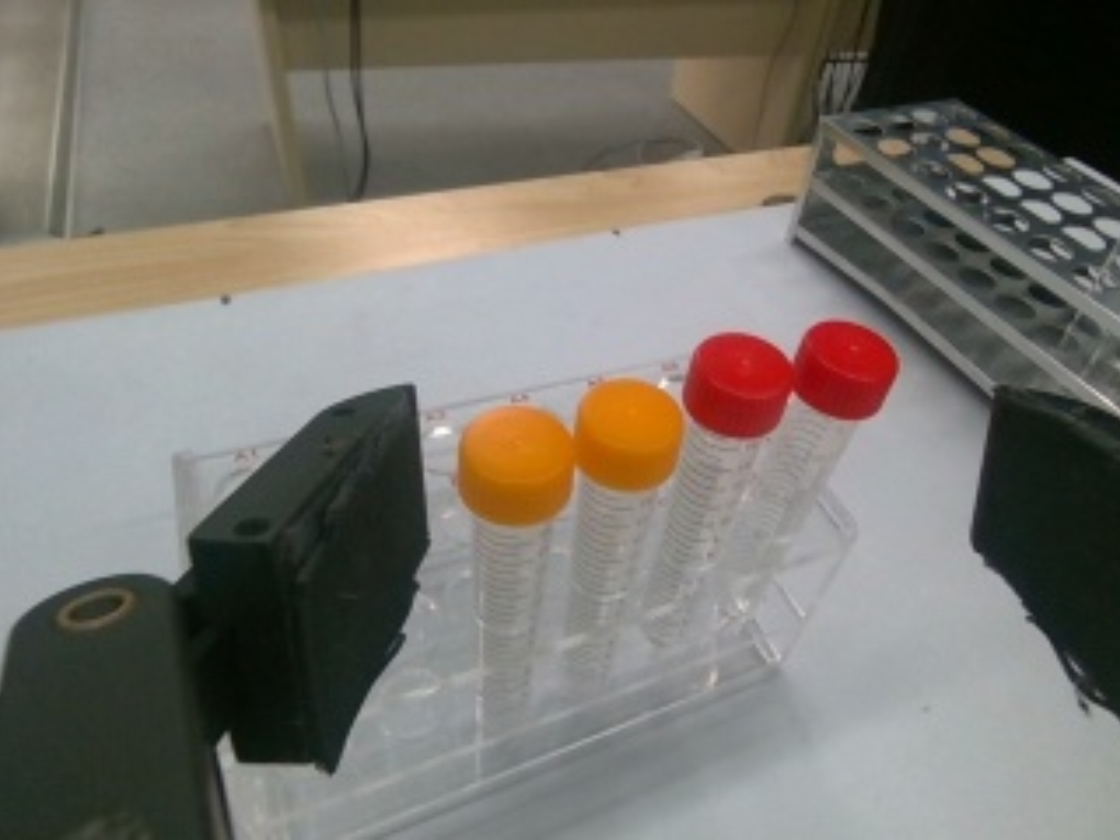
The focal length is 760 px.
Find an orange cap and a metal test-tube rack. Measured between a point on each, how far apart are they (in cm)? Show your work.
Orange cap: at (516, 463), depth: about 13.2 cm
Metal test-tube rack: at (964, 222), depth: about 33.3 cm
Difference in the image plane: about 19.4 cm
Depth difference = 33.3 - 13.2 = 20.1 cm
Total distance = sqrt(difference in the image plane^2 + depth difference^2) = sqrt(19.4^2 + 20.1^2) = 27.9 cm
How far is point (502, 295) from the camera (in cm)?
36.6
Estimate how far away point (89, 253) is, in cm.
38.3
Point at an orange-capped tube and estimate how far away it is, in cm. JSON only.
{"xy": [631, 418], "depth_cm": 14.3}
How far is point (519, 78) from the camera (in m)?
2.308
